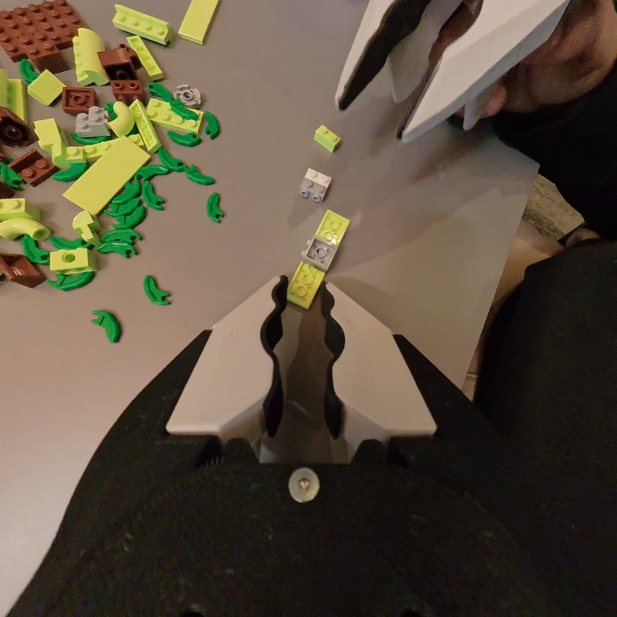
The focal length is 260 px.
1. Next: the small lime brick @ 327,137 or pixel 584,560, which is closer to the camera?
Pixel 584,560.
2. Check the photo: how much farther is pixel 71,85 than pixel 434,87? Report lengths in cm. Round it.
6 cm.
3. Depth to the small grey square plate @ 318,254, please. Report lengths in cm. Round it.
16 cm.
